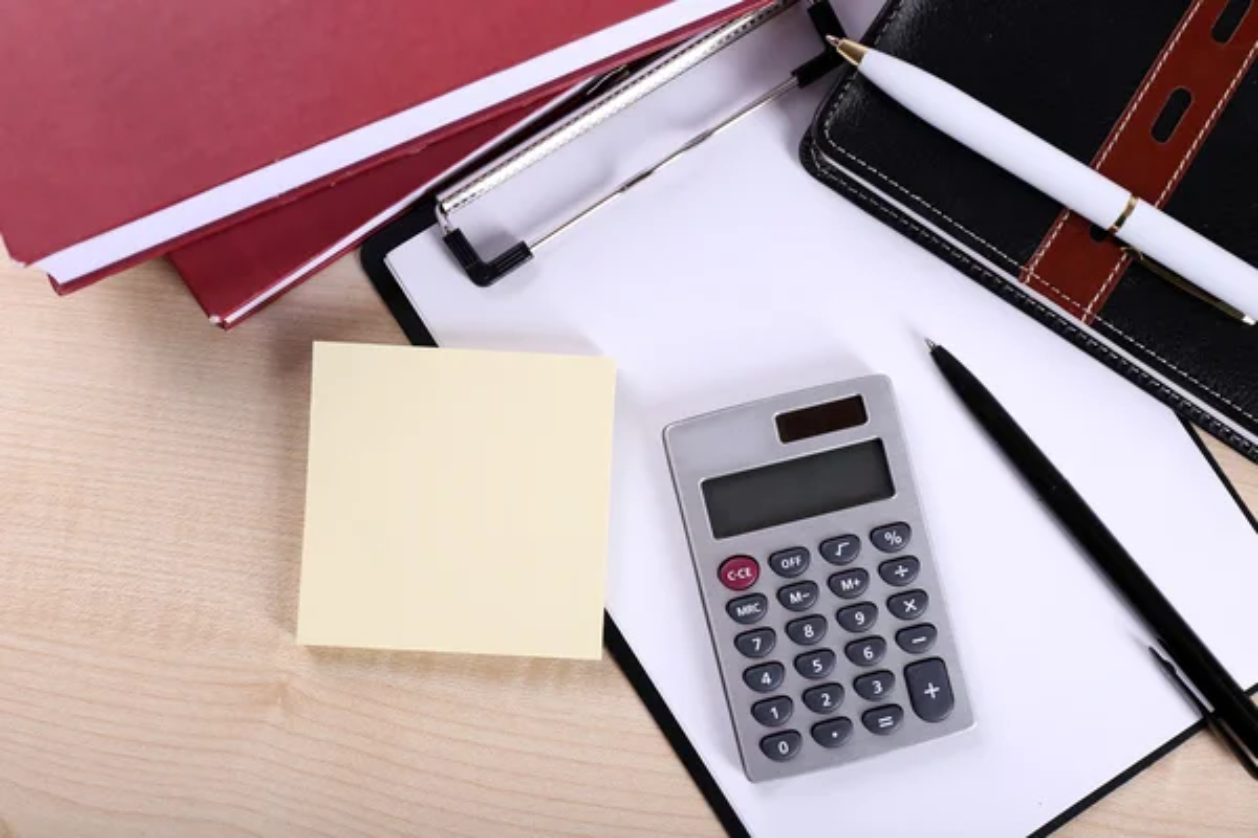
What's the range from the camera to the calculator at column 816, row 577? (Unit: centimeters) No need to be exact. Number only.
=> 42
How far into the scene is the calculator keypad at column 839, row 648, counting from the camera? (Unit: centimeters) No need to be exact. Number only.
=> 42
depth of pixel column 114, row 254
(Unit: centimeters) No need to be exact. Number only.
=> 39
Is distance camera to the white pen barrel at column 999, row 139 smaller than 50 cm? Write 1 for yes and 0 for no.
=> 1
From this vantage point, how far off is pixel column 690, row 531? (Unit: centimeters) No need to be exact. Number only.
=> 43
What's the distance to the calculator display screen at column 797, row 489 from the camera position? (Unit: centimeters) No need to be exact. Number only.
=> 43
